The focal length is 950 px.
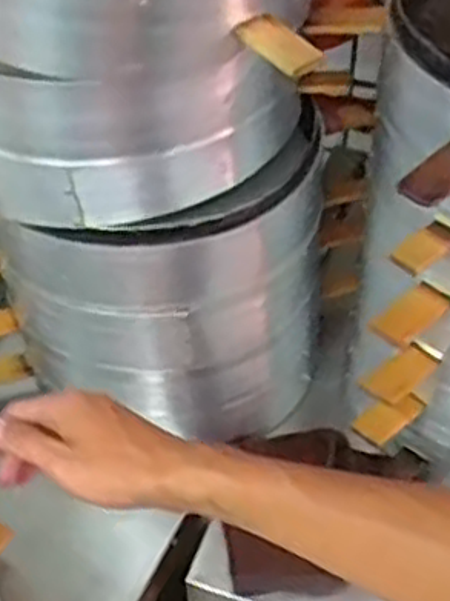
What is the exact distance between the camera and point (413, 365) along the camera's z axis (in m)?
0.761

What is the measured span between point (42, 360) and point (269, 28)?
0.396 meters

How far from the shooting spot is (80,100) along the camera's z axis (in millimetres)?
654

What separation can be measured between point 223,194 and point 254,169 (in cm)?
3.4

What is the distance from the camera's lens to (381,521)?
1.532 ft

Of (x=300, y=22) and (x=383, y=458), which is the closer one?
(x=300, y=22)

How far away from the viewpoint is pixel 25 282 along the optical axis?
77.8cm

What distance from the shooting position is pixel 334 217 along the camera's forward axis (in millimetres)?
976

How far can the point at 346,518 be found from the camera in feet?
1.564

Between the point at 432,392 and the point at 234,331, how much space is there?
17.2 centimetres

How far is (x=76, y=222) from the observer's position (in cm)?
69.2

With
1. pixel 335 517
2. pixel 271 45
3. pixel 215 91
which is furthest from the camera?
pixel 215 91

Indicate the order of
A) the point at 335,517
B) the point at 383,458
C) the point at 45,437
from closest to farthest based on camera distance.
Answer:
the point at 335,517 < the point at 45,437 < the point at 383,458

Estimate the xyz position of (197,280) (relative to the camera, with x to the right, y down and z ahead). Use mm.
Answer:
(-22, -15, 745)

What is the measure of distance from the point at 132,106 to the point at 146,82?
0.027 m

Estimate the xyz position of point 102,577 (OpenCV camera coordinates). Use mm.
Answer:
(-130, 293, 1001)

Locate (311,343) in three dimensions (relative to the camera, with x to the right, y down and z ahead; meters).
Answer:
(0.082, 0.041, 0.909)

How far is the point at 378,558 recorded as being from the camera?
47.5 centimetres

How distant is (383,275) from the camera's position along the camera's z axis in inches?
29.99

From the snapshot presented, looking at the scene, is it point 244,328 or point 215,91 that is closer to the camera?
point 215,91

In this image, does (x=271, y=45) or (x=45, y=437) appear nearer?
(x=45, y=437)

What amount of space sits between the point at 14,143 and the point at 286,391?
36.6 cm

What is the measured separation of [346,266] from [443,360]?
225 mm
